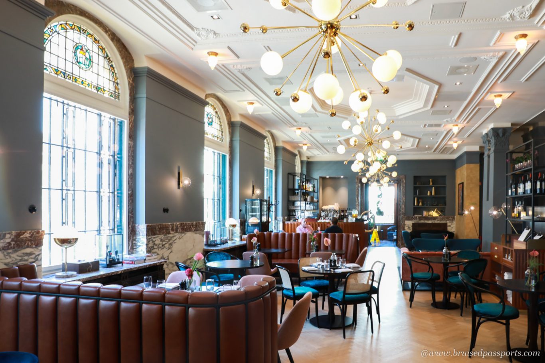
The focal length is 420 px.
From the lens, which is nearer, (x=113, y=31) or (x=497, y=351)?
(x=497, y=351)

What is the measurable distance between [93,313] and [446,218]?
17.7m

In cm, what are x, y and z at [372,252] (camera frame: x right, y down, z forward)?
(369, 264, 1569)

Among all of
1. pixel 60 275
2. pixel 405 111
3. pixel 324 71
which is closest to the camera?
pixel 60 275

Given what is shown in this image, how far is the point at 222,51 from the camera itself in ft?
21.3

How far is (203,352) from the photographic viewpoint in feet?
10.2

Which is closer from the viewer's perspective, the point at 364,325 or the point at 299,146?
the point at 364,325

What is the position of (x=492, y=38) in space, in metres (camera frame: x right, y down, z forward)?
(3.01, -1.95, 5.77)

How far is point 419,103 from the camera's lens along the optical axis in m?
9.93

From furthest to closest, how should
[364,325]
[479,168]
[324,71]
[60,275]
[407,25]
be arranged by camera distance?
[479,168] > [324,71] > [364,325] > [60,275] > [407,25]

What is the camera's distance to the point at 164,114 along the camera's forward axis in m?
7.45

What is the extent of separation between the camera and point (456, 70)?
7.20 meters

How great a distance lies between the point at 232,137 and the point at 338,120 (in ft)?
9.92

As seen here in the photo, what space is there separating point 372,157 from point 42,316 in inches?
330

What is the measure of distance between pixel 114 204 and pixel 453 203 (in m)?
15.9

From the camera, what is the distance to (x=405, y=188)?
1930cm

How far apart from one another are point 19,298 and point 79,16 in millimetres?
3815

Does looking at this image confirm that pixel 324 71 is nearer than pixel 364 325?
No

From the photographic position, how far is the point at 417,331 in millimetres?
5922

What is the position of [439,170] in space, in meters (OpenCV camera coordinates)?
(7.55, -0.50, 19.11)

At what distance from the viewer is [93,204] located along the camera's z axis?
616 centimetres

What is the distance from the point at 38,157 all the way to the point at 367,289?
14.6ft

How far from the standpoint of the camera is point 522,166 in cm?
913
